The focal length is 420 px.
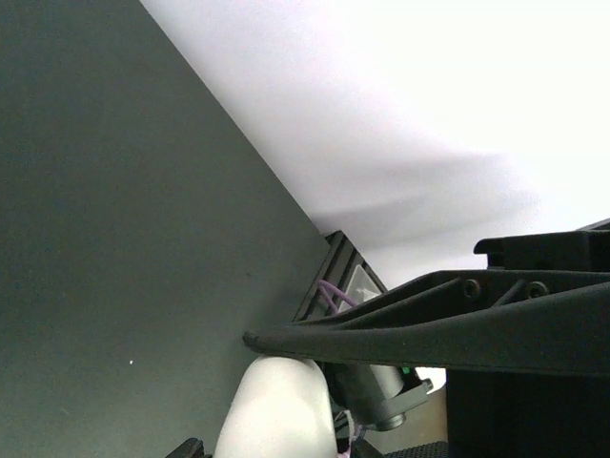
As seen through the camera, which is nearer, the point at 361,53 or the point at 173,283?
the point at 173,283

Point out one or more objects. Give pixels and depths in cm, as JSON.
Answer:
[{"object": "white charging case", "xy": [279, 412], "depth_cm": 8.8}]

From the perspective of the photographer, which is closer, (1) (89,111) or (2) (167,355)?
(2) (167,355)

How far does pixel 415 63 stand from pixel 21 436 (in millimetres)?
583

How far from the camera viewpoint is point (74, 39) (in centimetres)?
45.0

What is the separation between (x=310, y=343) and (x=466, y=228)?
2.012 ft

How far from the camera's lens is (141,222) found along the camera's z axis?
41.2cm

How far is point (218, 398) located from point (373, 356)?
33.0 centimetres

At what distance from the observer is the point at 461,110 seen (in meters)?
0.583

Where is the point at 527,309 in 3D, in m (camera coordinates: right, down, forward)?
(0.051, 0.018, 0.098)

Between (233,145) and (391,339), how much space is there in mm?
525

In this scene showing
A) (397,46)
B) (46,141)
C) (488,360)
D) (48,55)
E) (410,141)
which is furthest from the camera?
(410,141)

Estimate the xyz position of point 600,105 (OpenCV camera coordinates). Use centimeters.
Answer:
(36.3, -15.2, 53.3)

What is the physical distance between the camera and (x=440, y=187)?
25.45 inches

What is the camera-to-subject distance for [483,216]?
0.648 meters

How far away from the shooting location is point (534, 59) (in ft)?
1.738

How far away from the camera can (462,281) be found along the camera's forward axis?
0.141m

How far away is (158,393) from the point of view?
34.9cm
